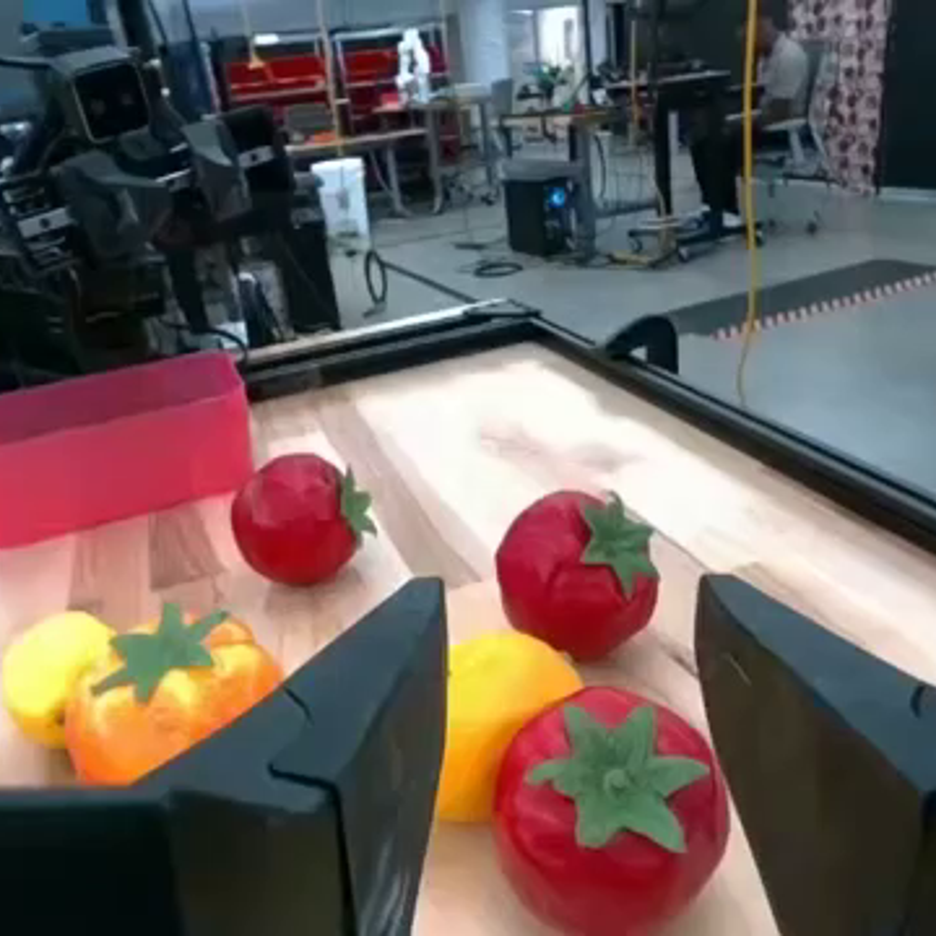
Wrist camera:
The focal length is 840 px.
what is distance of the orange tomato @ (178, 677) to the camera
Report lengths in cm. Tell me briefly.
In this image, the depth of the orange tomato @ (178, 677) is roughly 28.0 cm.
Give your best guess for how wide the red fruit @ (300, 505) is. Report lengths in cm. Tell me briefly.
A grasp on the red fruit @ (300, 505) requires a jaw opening of about 6.4 cm.
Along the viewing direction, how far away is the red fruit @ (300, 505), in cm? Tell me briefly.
From the lens, the red fruit @ (300, 505) is about 41.1 cm away.
